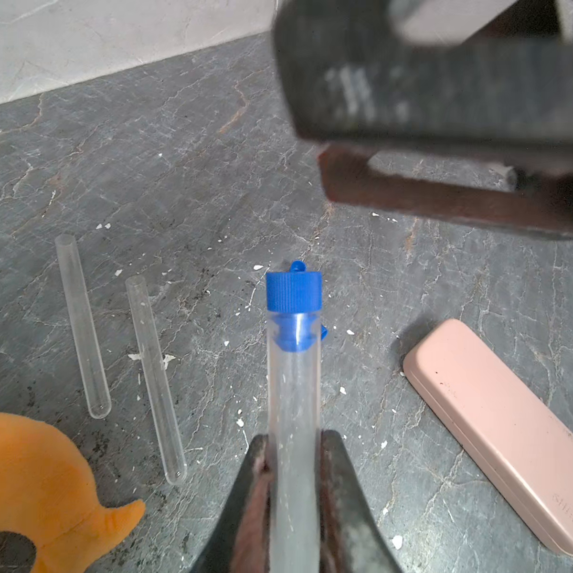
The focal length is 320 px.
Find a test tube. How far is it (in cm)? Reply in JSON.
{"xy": [142, 315], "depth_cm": 26.6}
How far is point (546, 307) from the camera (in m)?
0.358
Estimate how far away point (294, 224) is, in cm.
35.1
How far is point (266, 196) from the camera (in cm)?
36.4
